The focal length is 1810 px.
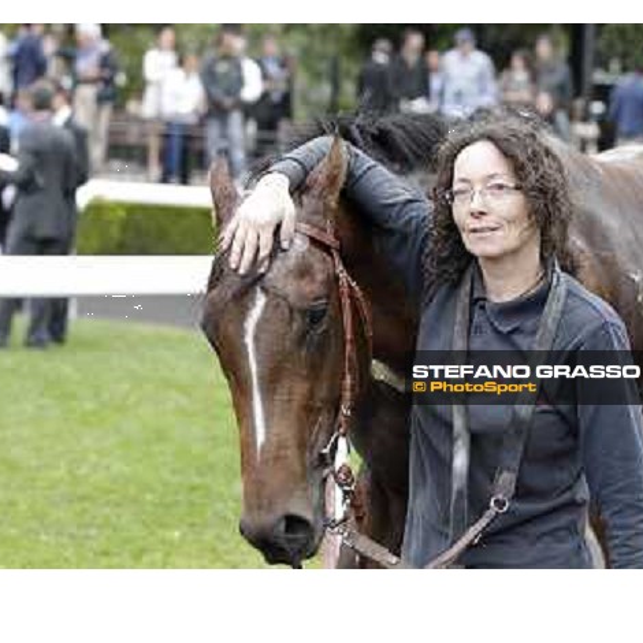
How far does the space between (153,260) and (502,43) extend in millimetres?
19080

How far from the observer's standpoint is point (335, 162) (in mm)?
4206

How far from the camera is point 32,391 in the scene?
12.0m

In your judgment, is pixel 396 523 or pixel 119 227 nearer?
pixel 396 523

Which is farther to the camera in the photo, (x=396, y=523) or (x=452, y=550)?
(x=396, y=523)

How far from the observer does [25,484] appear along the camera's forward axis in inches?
362

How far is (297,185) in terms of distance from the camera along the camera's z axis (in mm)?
4215

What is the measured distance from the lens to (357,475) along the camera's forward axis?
540 centimetres

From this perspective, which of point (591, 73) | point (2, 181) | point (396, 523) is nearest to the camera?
point (396, 523)

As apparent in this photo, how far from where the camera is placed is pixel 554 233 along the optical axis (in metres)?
3.82

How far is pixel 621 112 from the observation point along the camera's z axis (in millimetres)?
19999

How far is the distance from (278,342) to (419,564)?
580 mm

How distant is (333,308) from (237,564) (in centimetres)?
357

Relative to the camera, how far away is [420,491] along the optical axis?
3999 millimetres

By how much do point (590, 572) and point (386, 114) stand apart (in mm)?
2026

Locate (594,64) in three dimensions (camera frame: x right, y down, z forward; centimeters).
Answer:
(287, -270, 1899)

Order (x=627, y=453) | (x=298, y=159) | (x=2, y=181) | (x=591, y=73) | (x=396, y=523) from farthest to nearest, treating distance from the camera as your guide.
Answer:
(x=591, y=73) > (x=2, y=181) > (x=396, y=523) > (x=298, y=159) > (x=627, y=453)

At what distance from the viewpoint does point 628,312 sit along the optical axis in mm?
5496

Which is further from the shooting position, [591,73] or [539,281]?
[591,73]

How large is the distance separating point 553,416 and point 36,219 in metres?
11.0

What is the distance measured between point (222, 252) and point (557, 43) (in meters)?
20.6

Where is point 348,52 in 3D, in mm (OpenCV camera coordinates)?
(445, -4485, 30129)

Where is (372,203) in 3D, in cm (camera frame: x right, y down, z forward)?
(12, -29, 440)
